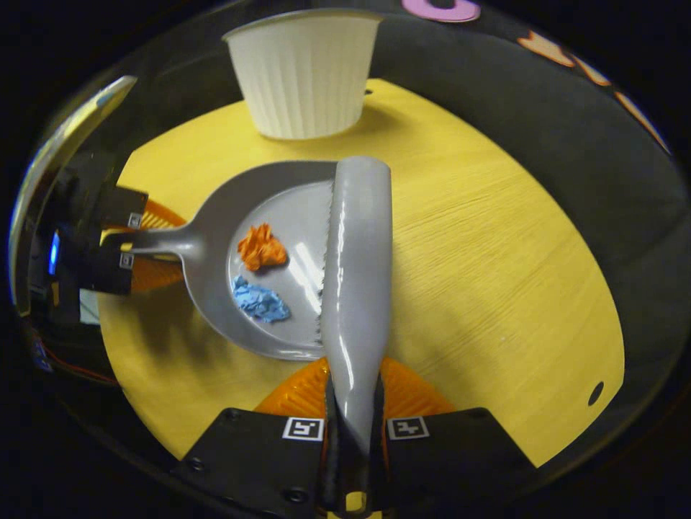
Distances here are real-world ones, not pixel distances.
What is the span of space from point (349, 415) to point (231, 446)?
0.053 m

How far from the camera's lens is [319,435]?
0.181ft

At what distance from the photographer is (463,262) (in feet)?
0.710

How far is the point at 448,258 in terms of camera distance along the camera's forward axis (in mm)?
218

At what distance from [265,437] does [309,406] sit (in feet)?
0.094

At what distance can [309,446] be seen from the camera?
0.049 metres

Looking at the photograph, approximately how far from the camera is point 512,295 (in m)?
0.205

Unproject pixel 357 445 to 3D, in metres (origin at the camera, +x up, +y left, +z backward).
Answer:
(-0.089, -0.005, -0.071)

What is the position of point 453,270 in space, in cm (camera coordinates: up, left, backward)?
(-1.0, -10.5, -21.3)

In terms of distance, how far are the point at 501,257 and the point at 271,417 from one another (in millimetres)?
259

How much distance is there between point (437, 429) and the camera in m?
0.053

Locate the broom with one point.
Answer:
(358, 267)

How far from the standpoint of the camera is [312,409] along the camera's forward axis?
0.249 feet

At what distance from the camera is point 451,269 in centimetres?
21.4
